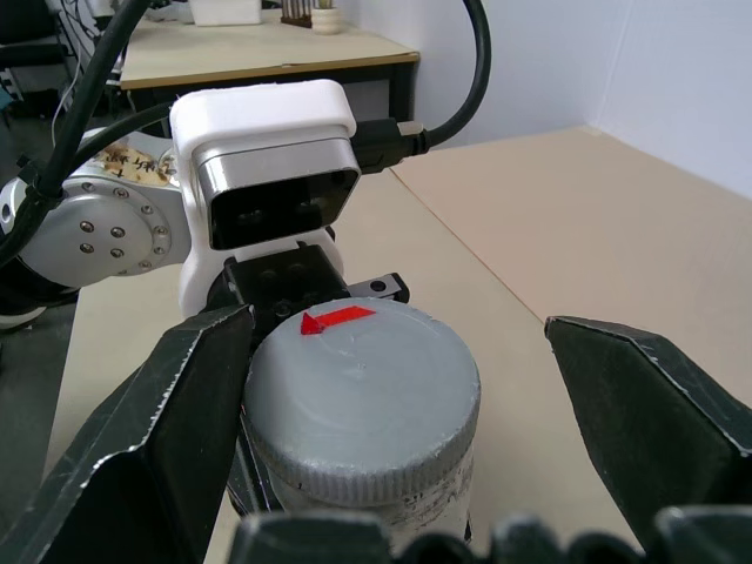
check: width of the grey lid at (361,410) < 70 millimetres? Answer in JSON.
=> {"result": true}
